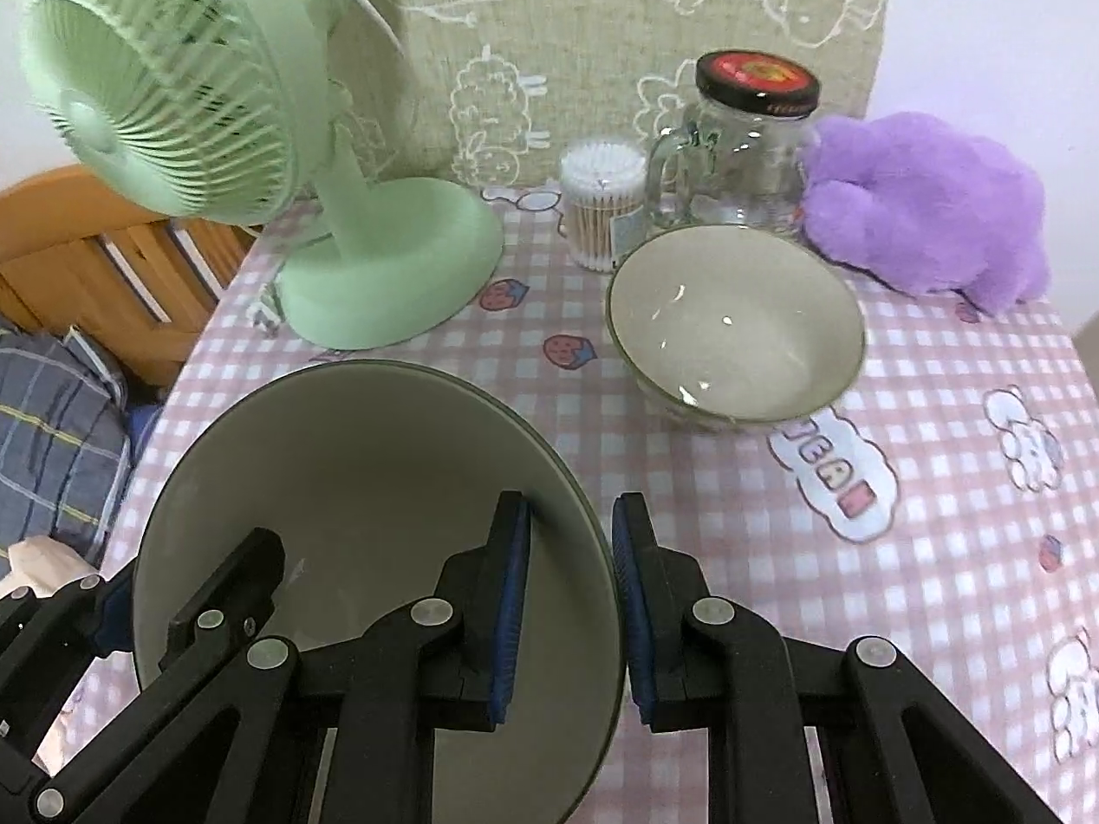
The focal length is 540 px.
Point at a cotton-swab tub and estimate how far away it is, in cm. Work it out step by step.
Location: (603, 206)
Endpoints: (564, 206), (643, 205)
Size in the image = sqrt((643 - 564)**2 + (206 - 205)**2) = 79 px
Physical size ~ 4.9 cm
Distance = focal length * physical size / size in the image = 540 * 4.9 / 79 = 33.5 cm
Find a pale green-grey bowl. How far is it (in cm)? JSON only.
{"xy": [365, 475], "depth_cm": 14.0}
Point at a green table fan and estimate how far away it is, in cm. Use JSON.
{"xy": [226, 128], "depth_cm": 15.9}
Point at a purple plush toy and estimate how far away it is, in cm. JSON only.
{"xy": [928, 206], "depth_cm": 28.7}
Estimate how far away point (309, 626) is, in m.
0.14
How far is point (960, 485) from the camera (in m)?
0.24
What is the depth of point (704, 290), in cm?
28.0
